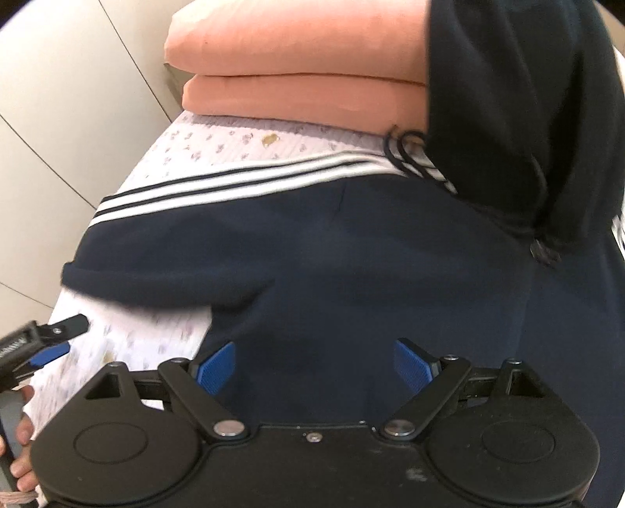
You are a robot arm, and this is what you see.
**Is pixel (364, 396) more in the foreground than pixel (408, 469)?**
no

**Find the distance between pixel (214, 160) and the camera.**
approximately 0.346 meters

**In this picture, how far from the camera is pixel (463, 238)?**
approximately 0.238 meters

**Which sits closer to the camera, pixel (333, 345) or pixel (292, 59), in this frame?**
pixel (333, 345)

